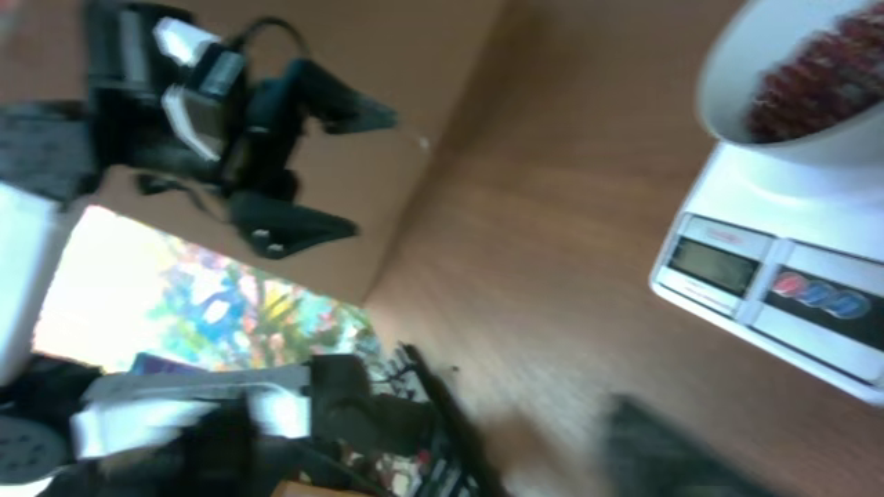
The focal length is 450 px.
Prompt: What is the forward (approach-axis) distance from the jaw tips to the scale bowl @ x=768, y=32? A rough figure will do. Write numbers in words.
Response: Twenty-two centimetres

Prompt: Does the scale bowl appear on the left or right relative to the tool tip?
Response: Right

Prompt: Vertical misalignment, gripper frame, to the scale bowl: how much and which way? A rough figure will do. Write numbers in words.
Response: Eight centimetres up

